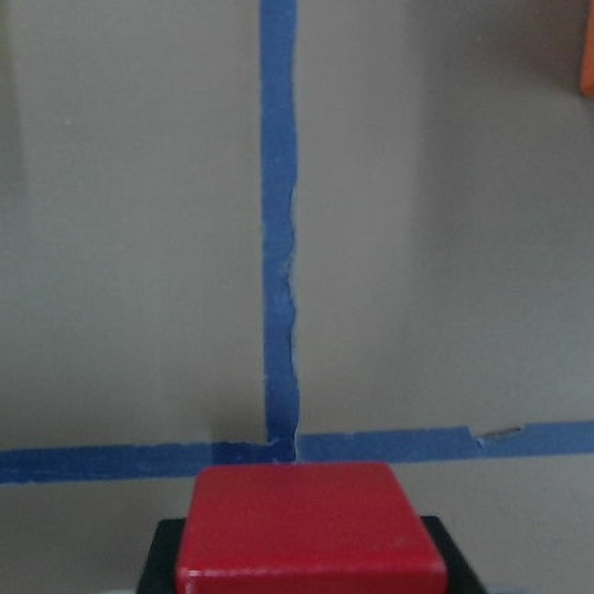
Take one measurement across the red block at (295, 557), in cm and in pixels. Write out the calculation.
Real size ≈ 4.8 cm
Edges: (180, 557), (439, 557)
Size in the image = 439 − 180 = 259 px
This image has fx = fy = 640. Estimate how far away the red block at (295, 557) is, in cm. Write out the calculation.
Depth = focal length × real size / size in the image = 640 × 4.8 / 259 = 11.9 cm
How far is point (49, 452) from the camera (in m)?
0.179
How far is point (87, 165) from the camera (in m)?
0.170
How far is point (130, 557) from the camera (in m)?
0.184
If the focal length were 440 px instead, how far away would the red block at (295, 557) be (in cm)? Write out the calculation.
Depth = focal length × real size / size in the image = 440 × 4.8 / 259 = 8.2 cm
